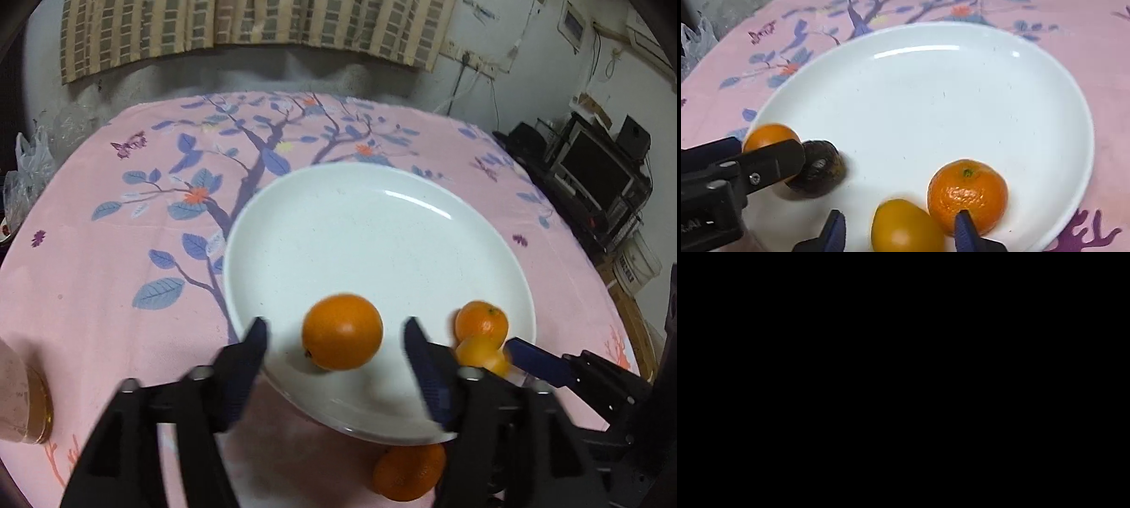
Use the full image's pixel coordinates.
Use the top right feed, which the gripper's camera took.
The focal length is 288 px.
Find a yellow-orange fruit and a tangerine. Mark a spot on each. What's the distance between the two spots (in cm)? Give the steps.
Yellow-orange fruit: at (908, 238), depth ≈ 12.7 cm
Tangerine: at (967, 195), depth ≈ 13.7 cm
Offset in the image plane ≈ 3.4 cm
Depth offset = 13.7 − 12.7 = 1.0 cm
Distance = √(offset in the image plane² + depth offset²) = √(3.4² + 1.0²) = 3.5 cm
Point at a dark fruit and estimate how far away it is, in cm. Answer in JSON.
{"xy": [817, 169], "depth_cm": 18.0}
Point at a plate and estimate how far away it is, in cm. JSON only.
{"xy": [945, 106], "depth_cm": 22.8}
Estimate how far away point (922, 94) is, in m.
0.244
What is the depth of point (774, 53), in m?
0.382
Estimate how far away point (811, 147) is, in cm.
19.1
